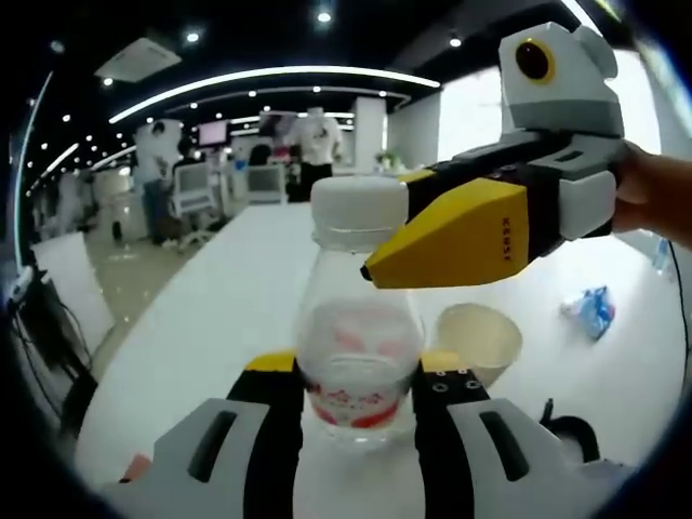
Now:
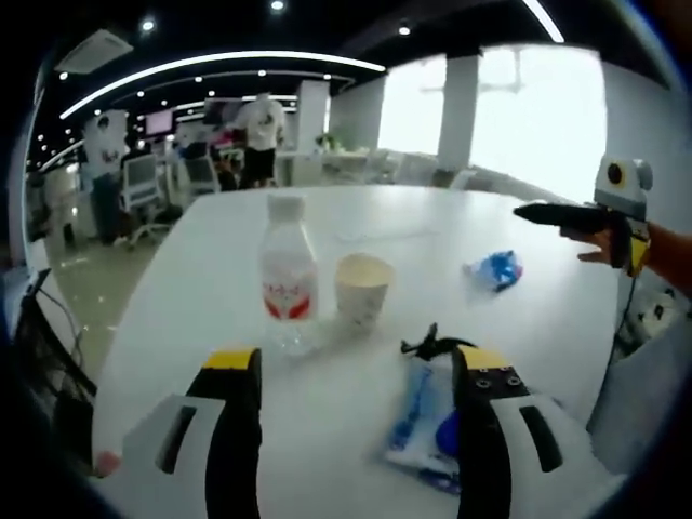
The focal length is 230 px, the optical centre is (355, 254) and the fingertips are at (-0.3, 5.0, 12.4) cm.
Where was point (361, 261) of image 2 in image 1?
[473, 319]
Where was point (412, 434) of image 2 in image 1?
out of view
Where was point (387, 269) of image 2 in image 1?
[514, 337]
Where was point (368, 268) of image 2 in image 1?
[482, 333]
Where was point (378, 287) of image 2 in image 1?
[497, 368]
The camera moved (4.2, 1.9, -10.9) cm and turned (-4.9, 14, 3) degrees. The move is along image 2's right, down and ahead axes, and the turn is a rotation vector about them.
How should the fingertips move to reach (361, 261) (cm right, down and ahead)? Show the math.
Match in image 1: (473, 319)
Lens distortion: too large to triangulate
Depth by eye ≈ 29.2 cm
Right of the camera = (x - centre x) * depth / focal length = (361 - 355) * 29.2 / 230 = 0.8 cm
Down from the camera = (y - centre y) * depth / focal length = (261 - 254) * 29.2 / 230 = 0.9 cm
Offset = (right, down, depth) - fingertips = (0.8, 0.9, 29.2) - (-0.3, 5.0, 12.4) = (1.1, -4.1, 16.8) cm
Between the fingers? no
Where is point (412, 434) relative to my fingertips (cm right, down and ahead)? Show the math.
Match in image 1: out of view, so can't triangulate
Depth by eye ≈ 14.9 cm
Right of the camera ≈ 4.9 cm
Down from the camera ≈ 15.5 cm
Offset = (right, down, depth) - fingertips = (4.9, 15.5, 14.9) - (-0.3, 5.0, 12.4) = (5.2, 10.5, 2.5) cm
Between the fingers? no
